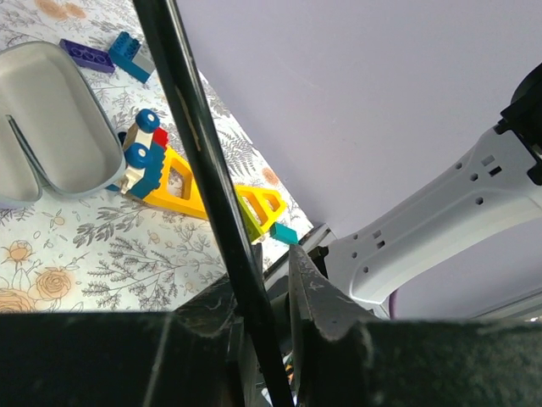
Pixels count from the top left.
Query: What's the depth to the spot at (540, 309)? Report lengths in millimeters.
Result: 577 millimeters
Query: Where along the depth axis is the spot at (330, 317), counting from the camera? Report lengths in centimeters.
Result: 7.6 centimeters
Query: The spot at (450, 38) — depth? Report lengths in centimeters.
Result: 54.2 centimeters
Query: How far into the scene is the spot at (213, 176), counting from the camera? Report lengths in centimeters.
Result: 7.2 centimeters
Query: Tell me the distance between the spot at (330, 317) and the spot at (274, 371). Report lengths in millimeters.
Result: 25 millimeters
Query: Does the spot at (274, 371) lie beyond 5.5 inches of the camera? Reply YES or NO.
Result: NO
